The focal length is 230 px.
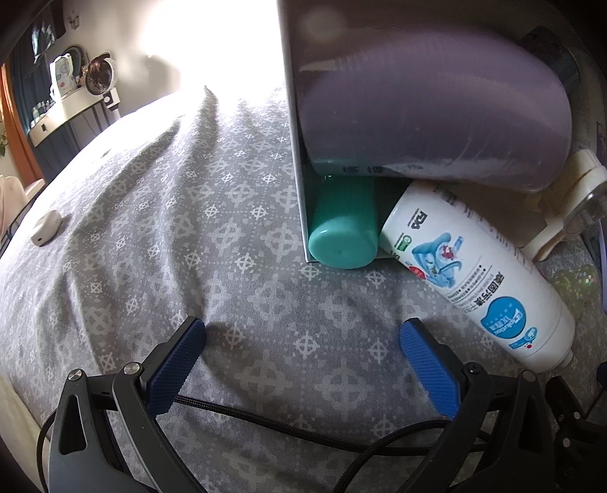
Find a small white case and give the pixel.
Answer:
(45, 227)

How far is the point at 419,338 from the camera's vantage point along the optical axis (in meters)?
0.08

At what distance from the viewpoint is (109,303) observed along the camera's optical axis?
10.9cm

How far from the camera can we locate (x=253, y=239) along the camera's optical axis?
0.14 metres

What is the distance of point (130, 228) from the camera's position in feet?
0.48

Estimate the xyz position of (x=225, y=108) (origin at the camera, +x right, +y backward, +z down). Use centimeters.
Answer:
(-11.9, -29.8, -22.5)

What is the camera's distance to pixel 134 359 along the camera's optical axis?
3.66 inches

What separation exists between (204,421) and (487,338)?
5.91 inches

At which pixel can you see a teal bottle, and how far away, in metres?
(343, 231), 0.094 metres

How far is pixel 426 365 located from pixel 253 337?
0.254 feet

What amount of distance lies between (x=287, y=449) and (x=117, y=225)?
7.75 inches

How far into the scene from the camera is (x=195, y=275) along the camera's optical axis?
0.12m

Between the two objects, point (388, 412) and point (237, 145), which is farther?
point (237, 145)

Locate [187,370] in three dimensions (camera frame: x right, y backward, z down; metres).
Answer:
(-0.050, -0.084, 0.052)

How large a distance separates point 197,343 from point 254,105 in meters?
0.33

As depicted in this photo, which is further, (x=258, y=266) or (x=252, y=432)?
(x=258, y=266)

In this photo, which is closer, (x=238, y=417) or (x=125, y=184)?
(x=238, y=417)

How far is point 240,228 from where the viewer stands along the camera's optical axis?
0.14 m

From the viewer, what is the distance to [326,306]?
0.11 meters
